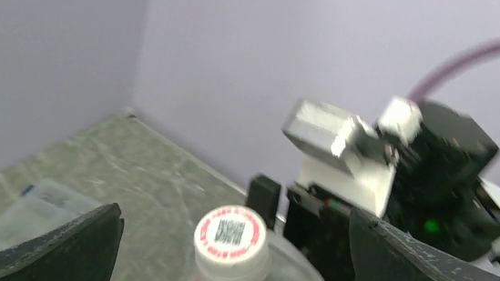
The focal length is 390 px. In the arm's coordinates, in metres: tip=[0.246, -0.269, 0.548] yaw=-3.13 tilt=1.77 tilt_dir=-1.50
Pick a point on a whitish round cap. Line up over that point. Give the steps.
Whitish round cap: at (230, 230)
Where the gripper would land: (226, 232)
Offset right in the image ≈ 0.001 m
Offset up in the image ≈ 0.001 m
Image right, in the arm's axes = (cos(yaw), sin(yaw)) = (cos(-3.13), sin(-3.13)) = (-1.000, -0.012)
Image up, in the arm's axes = (-sin(yaw), cos(yaw)) = (0.012, -1.000)
Move = offset right × image right + offset up × image up = 0.001 × (-1.000, -0.012) + 0.001 × (0.012, -1.000) = (-0.001, -0.001) m
New position = tip + move = (0.246, -0.269) + (-0.001, -0.001) = (0.245, -0.270) m
Length of the move = √((-0.001)² + (-0.001)²) = 0.001 m
Lined up before the move (within 0.02 m)? 0.001 < 0.02, so yes
